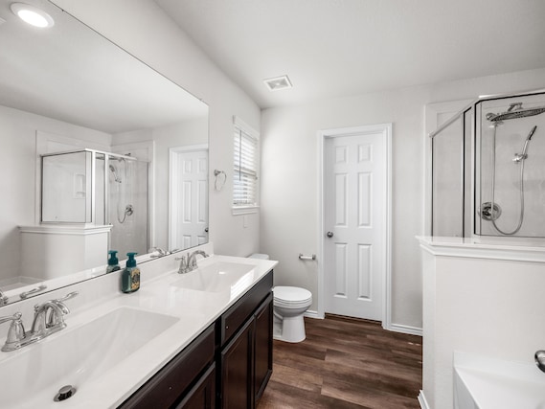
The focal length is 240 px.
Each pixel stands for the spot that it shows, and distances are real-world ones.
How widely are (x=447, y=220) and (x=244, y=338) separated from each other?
190 cm

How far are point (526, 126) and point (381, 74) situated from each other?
117 centimetres

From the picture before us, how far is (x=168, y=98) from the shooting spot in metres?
1.57

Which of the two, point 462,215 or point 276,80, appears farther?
point 276,80

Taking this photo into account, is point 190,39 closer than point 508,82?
Yes

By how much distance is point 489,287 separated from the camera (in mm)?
1374

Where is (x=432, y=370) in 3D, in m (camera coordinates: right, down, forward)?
(0.97, 1.00, 1.51)

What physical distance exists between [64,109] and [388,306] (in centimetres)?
303

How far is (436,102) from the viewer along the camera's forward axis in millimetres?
2481

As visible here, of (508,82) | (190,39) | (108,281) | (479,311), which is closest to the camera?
(108,281)

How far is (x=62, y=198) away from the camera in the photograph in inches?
38.8

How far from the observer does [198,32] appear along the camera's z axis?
1727mm

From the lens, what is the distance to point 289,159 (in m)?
2.96

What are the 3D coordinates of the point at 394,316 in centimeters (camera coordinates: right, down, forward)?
(128, 118, 261)

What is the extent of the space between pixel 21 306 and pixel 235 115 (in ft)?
6.69

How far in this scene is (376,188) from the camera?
2.76 metres

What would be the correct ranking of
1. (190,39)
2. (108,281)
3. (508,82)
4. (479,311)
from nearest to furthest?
1. (108,281)
2. (479,311)
3. (190,39)
4. (508,82)

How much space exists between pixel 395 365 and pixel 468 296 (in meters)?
1.01

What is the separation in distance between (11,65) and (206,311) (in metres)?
1.15

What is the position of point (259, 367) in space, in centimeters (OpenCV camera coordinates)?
(-9, 104, 155)

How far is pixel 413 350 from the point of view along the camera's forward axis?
7.41ft

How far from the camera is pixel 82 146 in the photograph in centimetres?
108

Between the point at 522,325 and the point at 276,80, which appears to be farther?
the point at 276,80
